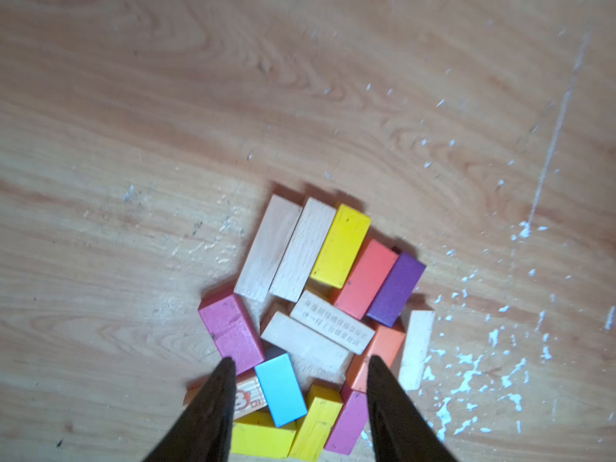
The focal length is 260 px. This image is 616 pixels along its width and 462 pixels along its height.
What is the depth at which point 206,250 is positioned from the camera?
19.7 cm

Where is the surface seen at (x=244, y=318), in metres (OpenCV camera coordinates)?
(-0.049, 0.064, 0.201)

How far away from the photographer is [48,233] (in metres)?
0.171

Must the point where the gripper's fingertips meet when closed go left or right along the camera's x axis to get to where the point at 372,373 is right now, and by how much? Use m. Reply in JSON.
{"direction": "right", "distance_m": 0.025}

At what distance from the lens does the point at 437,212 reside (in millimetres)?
234

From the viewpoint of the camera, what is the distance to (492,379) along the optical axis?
0.952 ft

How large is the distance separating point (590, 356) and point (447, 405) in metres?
0.191

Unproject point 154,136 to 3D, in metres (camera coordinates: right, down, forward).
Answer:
(-0.106, -0.061, 0.173)

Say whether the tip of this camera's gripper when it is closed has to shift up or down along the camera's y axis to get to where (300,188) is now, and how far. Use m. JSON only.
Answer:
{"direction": "up", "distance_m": 0.080}

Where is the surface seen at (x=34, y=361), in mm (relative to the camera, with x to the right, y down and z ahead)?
(-200, 89, 185)

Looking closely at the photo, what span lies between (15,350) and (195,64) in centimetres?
22.8

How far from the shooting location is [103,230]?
7.01 inches

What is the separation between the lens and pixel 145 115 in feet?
0.556

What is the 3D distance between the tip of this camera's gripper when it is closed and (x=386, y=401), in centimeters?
3.1

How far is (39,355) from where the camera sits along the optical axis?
0.608ft

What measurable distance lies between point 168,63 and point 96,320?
17.9cm

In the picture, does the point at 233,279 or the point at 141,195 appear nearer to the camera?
the point at 141,195

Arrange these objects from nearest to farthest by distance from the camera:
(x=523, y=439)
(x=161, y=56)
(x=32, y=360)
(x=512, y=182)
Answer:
(x=161, y=56), (x=32, y=360), (x=512, y=182), (x=523, y=439)

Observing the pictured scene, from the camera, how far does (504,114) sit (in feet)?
0.749

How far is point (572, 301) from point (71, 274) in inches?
18.62

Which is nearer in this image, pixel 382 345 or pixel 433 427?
pixel 382 345

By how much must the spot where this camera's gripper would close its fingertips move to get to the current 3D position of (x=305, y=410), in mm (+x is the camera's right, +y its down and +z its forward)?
(0, 97, 131)

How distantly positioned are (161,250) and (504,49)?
0.316 m

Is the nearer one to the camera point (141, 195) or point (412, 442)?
point (412, 442)

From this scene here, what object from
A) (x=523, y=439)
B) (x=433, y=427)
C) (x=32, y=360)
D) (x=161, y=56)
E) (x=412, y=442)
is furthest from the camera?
(x=523, y=439)

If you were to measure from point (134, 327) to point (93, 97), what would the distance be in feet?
0.505

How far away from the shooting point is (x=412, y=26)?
197 mm
